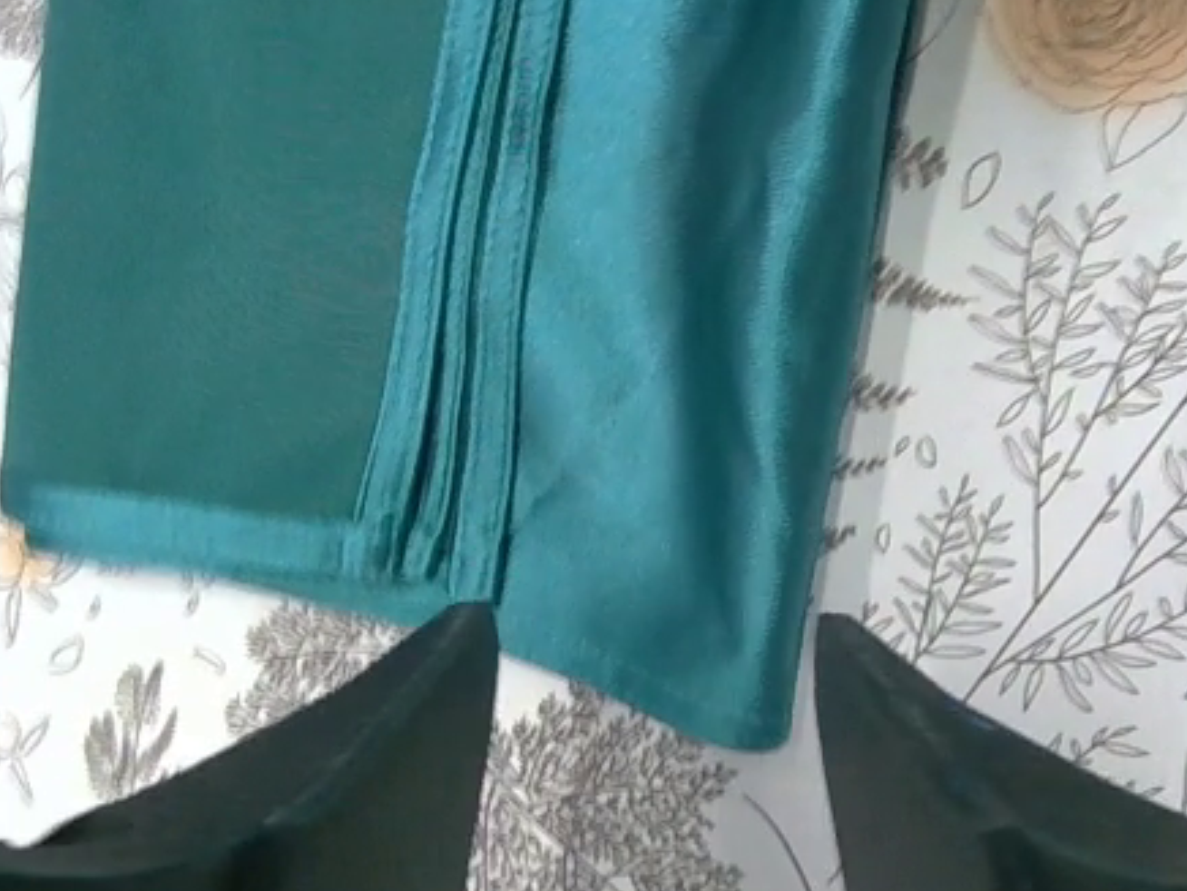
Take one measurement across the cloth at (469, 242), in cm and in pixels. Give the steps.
Real size: about 15.7 cm
Edge pixels: (31, 180), (862, 299)
Size in pixels = sqrt((862 - 31)^2 + (299 - 180)^2) = 839 px
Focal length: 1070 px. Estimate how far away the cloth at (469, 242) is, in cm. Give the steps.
Distance = focal length * real size / size in pixels = 1070 * 15.7 / 839 = 20.0 cm
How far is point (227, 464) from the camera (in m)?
0.19
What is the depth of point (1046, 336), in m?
0.18
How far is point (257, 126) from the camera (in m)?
0.19
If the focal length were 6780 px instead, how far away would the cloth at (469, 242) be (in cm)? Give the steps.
Distance = focal length * real size / size in pixels = 6780 * 15.7 / 839 = 126.9 cm
